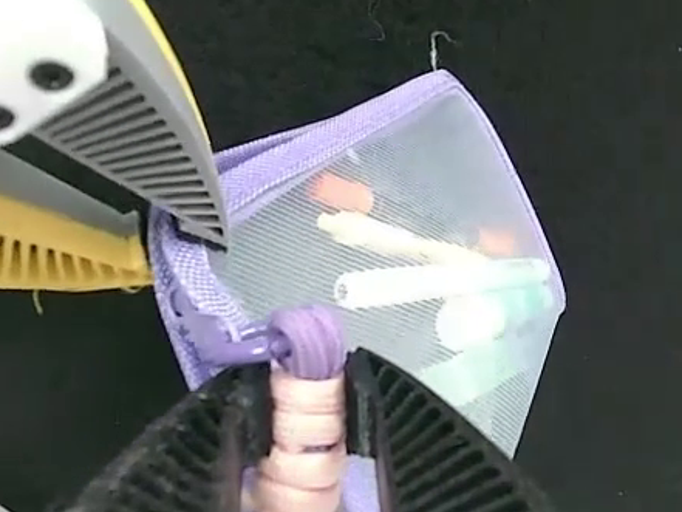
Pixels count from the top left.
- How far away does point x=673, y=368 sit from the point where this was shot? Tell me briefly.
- The z-distance from the camera to point x=673, y=368 is 37.2 centimeters.
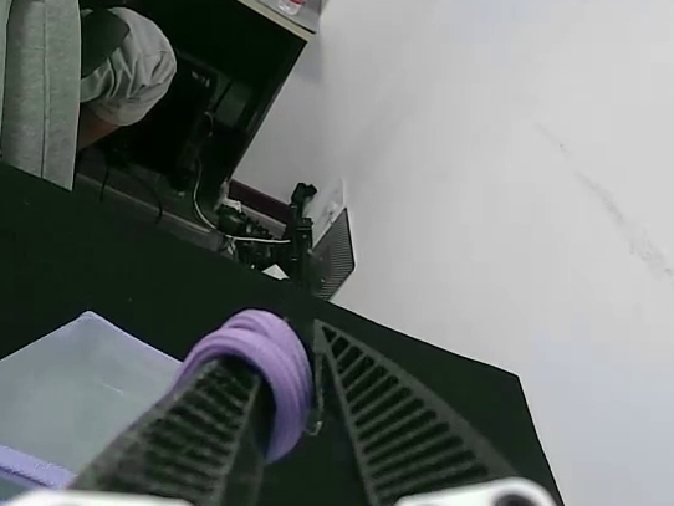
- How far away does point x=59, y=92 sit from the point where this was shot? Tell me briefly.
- The z-distance from the camera to point x=59, y=92 is 65.8 centimeters.
